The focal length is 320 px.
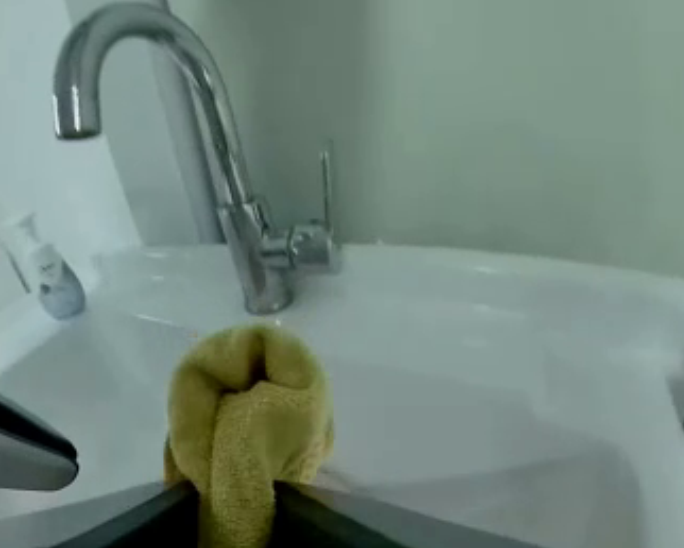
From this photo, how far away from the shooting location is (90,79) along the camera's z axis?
0.115m

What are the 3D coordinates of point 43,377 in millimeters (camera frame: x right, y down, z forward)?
(-393, 128, 291)

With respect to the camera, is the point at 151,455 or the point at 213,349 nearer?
the point at 213,349

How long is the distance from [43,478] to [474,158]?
492 mm

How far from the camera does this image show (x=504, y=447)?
19.9 centimetres

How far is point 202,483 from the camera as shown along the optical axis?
75 millimetres

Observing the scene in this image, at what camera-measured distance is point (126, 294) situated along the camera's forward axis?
374mm

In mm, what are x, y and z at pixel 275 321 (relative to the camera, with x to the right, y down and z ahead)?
(-59, 42, 283)

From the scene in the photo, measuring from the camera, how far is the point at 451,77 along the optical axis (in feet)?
1.139

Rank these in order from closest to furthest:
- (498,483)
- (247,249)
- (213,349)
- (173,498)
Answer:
(173,498)
(213,349)
(498,483)
(247,249)

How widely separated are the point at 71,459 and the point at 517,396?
0.987 ft

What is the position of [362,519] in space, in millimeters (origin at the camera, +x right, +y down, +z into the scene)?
(9, 59, 67)

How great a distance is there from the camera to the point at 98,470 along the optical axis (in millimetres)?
255

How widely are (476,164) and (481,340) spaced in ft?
0.731

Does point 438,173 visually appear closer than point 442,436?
No

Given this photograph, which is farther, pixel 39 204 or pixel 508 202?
pixel 39 204

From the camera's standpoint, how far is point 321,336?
0.258 meters

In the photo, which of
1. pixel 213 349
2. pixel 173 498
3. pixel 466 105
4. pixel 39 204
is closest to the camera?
pixel 173 498

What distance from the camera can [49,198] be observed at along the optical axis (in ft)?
1.594

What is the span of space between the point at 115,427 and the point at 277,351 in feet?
1.249

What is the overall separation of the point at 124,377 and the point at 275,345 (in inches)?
15.98

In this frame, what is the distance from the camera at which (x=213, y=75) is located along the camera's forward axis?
209 mm

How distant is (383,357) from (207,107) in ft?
0.740
